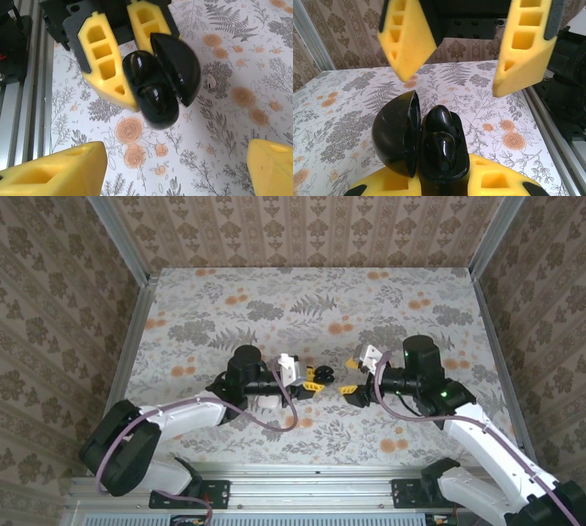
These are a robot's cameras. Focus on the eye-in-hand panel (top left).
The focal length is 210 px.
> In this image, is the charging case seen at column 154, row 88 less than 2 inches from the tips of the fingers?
yes
